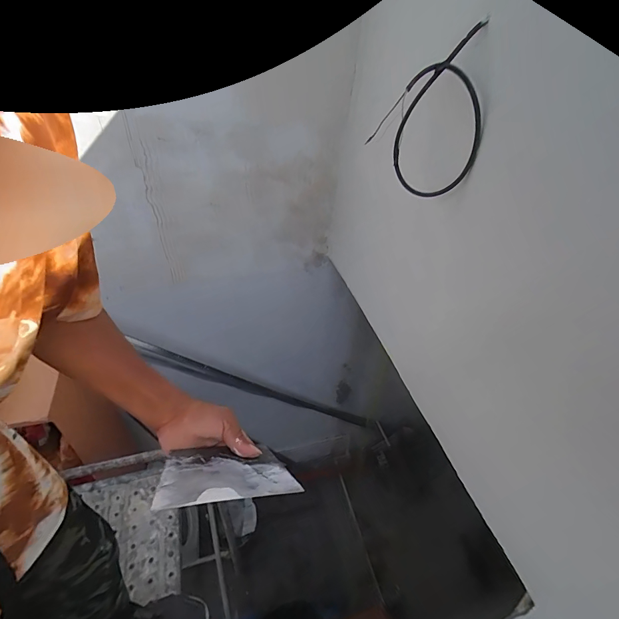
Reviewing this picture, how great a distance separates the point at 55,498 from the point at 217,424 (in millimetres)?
318

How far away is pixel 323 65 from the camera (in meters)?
1.181

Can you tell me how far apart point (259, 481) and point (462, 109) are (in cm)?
70.8

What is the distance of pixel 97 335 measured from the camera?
44.0 cm

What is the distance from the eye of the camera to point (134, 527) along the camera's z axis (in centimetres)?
116.8

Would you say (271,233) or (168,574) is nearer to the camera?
(168,574)

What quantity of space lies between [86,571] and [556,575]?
878 millimetres

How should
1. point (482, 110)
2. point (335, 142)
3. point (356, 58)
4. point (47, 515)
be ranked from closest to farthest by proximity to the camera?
point (47, 515) < point (482, 110) < point (356, 58) < point (335, 142)

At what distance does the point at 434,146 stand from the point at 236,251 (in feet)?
3.876

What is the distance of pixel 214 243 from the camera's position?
166.5cm

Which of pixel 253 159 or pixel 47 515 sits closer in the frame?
pixel 47 515

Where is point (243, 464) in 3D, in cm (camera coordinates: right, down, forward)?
(-7.7, 18.0, 43.1)

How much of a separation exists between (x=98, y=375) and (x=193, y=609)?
0.884 m

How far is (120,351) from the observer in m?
0.449

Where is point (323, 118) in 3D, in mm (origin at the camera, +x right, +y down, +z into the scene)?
(49, -692, 1351)

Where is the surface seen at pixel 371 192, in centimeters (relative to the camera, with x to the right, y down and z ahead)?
(18.3, -34.4, 109.8)

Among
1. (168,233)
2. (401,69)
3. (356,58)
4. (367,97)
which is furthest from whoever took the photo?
(168,233)

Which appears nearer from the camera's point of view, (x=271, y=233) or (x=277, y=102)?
(x=277, y=102)

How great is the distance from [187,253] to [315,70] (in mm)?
899

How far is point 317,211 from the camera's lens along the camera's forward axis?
156.7cm

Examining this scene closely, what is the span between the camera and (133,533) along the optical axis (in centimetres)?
115.8

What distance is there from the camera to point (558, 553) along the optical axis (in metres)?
0.726

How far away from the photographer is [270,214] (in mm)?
1544
